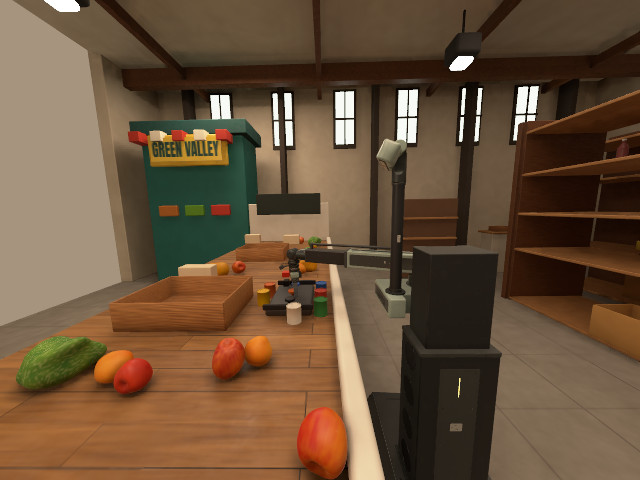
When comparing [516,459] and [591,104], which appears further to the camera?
[591,104]

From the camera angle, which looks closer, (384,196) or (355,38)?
(355,38)

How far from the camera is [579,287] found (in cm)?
342.0

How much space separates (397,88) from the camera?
5325mm

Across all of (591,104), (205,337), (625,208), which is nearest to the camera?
(205,337)

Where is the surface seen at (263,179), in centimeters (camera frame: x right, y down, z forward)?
(-143.8, -154.0, 571.1)

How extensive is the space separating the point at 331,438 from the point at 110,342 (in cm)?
112.7

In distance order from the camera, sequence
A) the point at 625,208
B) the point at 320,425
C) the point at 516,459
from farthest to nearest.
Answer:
the point at 625,208 > the point at 516,459 > the point at 320,425

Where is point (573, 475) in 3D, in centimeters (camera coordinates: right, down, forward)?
(136.9, 127.2, 121.2)

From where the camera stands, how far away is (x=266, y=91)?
5.418 metres

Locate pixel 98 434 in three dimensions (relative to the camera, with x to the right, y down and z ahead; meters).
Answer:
(-0.597, 0.524, 0.605)

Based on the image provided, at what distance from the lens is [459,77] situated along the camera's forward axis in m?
4.415

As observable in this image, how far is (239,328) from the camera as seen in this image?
1.131 metres

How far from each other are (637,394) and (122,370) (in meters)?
3.309

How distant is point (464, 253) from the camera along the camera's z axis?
0.792 m

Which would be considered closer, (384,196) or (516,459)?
(516,459)

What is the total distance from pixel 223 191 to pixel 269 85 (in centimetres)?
239.7

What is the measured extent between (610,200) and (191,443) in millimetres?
6576

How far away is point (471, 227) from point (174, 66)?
24.218ft

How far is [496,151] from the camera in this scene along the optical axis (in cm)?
552.6

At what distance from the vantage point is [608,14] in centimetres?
342.2

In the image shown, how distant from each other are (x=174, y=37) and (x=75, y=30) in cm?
145.9

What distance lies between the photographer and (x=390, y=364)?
2.090 m
